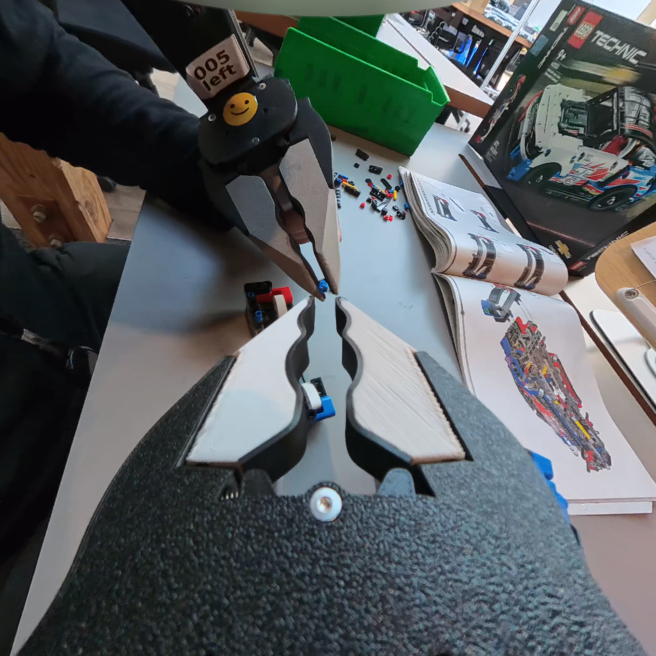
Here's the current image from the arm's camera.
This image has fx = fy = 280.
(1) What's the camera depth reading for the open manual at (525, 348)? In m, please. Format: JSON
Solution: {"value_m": 0.318}
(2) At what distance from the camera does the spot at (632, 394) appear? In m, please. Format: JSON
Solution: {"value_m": 0.354}
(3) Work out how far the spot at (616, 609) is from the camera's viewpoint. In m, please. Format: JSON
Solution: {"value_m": 0.206}
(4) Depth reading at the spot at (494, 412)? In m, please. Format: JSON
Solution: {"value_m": 0.270}
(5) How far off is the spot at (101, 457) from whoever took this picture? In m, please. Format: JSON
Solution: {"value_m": 0.164}
